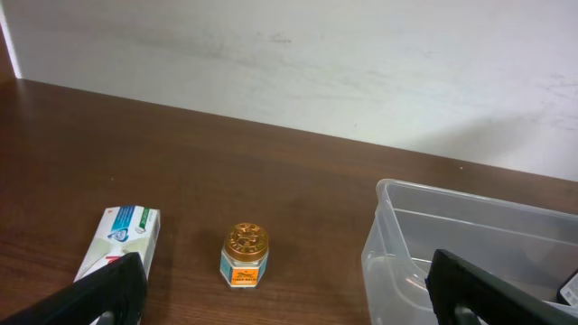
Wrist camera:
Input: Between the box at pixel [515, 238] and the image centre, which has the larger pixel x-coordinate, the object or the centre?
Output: The object.
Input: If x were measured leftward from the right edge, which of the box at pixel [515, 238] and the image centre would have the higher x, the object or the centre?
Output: The centre.
